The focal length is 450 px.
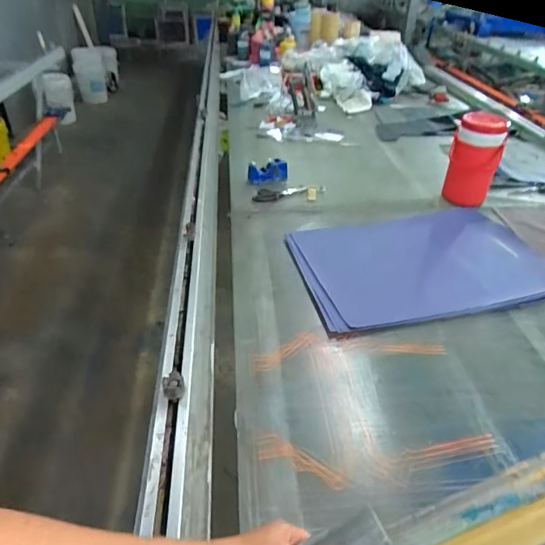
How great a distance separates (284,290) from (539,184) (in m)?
1.002

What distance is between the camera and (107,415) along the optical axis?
177.5 cm

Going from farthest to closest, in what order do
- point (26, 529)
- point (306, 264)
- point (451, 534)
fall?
point (306, 264), point (451, 534), point (26, 529)

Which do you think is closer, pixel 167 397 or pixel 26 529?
pixel 26 529

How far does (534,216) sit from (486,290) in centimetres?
43.4

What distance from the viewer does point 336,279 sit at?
1.058 m

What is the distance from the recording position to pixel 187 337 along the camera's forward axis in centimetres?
86.3

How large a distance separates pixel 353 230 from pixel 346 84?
113.1 cm

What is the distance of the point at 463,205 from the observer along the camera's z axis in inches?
52.06

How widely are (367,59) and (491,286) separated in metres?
1.444

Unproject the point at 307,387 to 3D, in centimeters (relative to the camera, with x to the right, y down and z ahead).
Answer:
(6.2, 20.7, 80.9)

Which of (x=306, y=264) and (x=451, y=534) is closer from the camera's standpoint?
(x=451, y=534)

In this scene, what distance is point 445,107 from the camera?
2071mm

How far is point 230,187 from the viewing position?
55.25 inches

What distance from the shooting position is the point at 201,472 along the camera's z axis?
657 mm

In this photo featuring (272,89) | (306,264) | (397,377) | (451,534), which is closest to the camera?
(451,534)

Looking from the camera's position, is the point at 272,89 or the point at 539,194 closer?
the point at 539,194

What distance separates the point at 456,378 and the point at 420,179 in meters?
1.021

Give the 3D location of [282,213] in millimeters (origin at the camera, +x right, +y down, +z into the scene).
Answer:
(28, -169, 1291)

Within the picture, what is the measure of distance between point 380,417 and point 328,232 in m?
0.580

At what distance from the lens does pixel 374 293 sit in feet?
3.387

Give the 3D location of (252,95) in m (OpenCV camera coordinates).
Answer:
(-0.090, -0.806, 2.043)

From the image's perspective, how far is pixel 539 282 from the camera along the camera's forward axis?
103.3cm
